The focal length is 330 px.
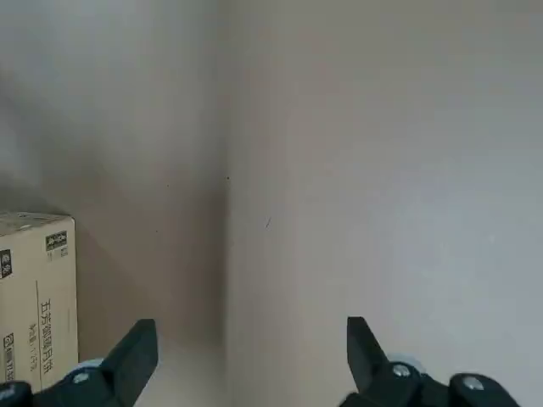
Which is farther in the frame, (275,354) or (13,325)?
(275,354)

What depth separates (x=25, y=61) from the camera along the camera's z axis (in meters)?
0.54

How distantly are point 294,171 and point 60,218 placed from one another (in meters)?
0.40

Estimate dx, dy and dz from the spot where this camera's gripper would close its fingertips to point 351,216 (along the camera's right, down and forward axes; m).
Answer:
(0.138, -0.035, 0.382)

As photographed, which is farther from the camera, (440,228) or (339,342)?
(339,342)

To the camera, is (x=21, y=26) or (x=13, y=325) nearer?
(x=13, y=325)

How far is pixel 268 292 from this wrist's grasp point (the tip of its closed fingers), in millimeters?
419

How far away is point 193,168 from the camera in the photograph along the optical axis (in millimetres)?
543

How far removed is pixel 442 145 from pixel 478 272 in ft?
0.72

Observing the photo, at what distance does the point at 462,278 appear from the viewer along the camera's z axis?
0.54 m

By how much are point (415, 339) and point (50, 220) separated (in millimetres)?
629

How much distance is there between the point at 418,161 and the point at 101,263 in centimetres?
56.3

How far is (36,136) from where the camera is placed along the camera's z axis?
1.812 ft

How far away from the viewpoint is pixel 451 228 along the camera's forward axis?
0.53 meters

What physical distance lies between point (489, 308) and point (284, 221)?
0.37m

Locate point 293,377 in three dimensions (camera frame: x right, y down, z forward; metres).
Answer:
(0.038, 0.308, 0.582)

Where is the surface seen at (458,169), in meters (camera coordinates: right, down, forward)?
(0.294, -0.057, 0.517)

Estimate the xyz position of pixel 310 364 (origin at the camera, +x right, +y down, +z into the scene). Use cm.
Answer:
(6.7, 28.1, 57.6)

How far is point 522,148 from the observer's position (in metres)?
0.51

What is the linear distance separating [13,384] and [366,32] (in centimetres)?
55.6

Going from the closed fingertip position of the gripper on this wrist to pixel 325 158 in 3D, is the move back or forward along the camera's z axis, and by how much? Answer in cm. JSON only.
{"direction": "forward", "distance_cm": 37.2}

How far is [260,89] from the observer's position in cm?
52.0

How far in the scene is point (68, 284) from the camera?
0.56m

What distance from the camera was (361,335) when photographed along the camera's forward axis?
0.13 meters

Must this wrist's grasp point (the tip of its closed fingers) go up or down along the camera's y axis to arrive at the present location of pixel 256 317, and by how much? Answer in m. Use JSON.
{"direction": "down", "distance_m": 0.142}
